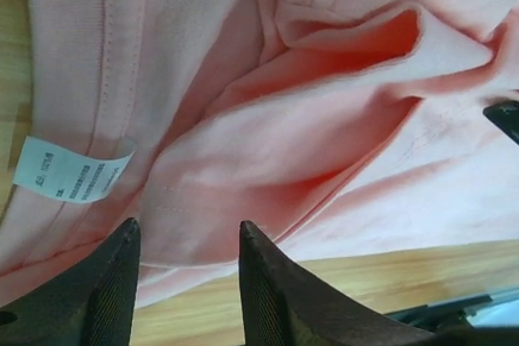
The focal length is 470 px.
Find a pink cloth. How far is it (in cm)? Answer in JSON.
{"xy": [300, 85], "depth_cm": 12.4}
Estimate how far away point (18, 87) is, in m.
0.125
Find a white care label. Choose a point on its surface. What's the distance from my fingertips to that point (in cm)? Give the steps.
Where the fingertips would meet: pixel (187, 230), depth: about 14.9 cm
White care label: pixel (66, 175), depth: about 14.4 cm
Ahead = object depth - fingertip depth = 14.4 - 14.9 = -0.5 cm
Right of the fingertips: about -3.8 cm
Down from the fingertips: about -1.8 cm
Total distance = sqrt(ahead^2 + right^2 + down^2) = sqrt((-0.5)^2 + (-3.8)^2 + (-1.8)^2) = 4.2 cm
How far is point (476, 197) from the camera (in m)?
0.311
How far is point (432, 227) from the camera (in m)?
0.322
